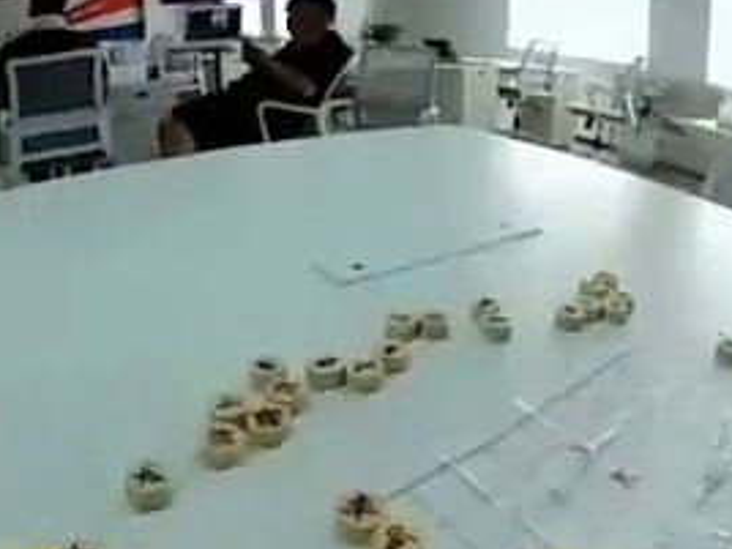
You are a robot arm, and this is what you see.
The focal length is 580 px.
Operator: between the spot at [340, 61] and the white table at [47, 304] which is further from camera
[A] the spot at [340, 61] [B] the white table at [47, 304]
Robot: A
Operator: Give the depth of the spot at [39, 178] relative to the camera.
[A] 4666 millimetres [B] 2359 millimetres [C] 9230 millimetres
Robot: B
Operator: distance camera the spot at [208, 271]
[A] 257 millimetres [B] 122 millimetres [C] 58 millimetres [D] 539 millimetres
Robot: D
